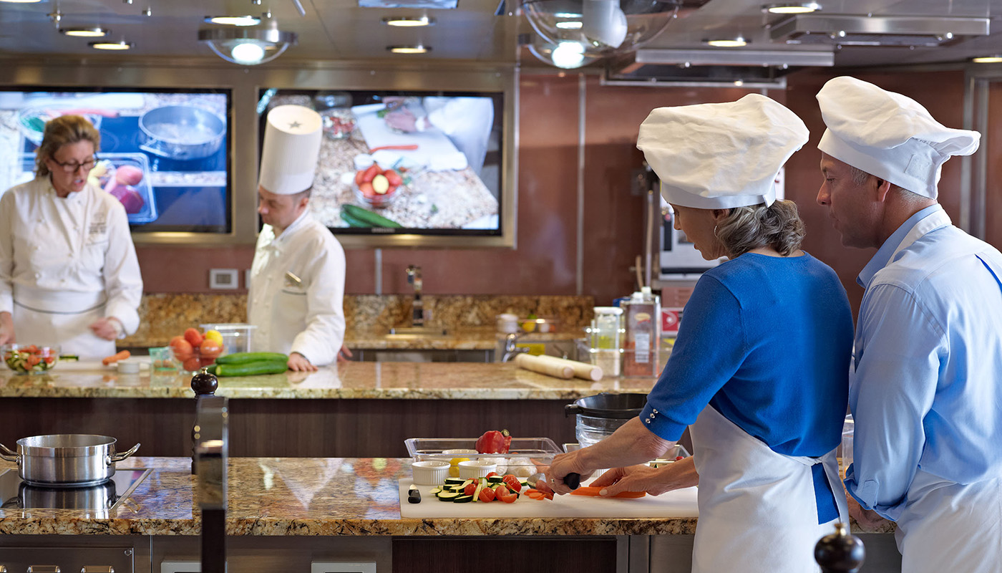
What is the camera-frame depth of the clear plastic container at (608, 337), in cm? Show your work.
Edges: (606, 306), (606, 375)
True span across the line of sight ≈ 26.3 cm
Span in the image = 375 - 306 = 69 px
Focal length ≈ 920 px
Distance from the camera = focal length · true span / span in the image = 920 · 26.3 / 69 = 350.7 cm
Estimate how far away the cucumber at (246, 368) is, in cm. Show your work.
Edges: (214, 371), (287, 366)
True span across the line of sight ≈ 27.3 cm
Span in the image = √((287 - 214)² + (371 - 366)²) = 73 px
Distance from the camera = focal length · true span / span in the image = 920 · 27.3 / 73 = 344.1 cm
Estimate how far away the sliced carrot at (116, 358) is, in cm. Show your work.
Edges: (102, 362), (130, 352)
True span across the line of sight ≈ 11.7 cm
Span in the image = √((130 - 102)² + (362 - 352)²) = 30 px
Distance from the camera = focal length · true span / span in the image = 920 · 11.7 / 30 = 358.8 cm
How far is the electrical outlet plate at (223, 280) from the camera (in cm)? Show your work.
Edges: (209, 279), (238, 279)
True span across the line of sight ≈ 17.6 cm
Span in the image = 238 - 209 = 29 px
Distance from the camera = focal length · true span / span in the image = 920 · 17.6 / 29 = 558.3 cm
